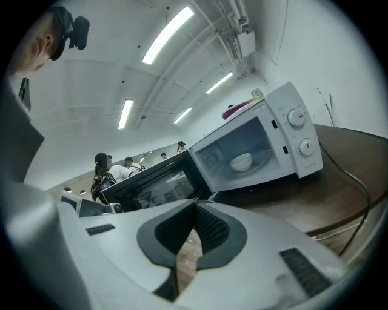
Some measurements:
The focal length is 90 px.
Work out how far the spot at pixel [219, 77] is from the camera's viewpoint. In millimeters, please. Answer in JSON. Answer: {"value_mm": 2986}
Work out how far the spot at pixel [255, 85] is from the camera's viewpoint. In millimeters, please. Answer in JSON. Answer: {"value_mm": 2980}
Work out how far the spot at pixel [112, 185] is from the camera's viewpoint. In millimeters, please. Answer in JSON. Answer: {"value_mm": 205}
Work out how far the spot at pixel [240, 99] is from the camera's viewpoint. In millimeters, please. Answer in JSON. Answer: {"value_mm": 3469}
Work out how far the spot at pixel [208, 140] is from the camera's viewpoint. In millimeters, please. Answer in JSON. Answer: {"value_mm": 337}
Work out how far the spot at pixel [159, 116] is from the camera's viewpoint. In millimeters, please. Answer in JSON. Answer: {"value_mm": 3883}
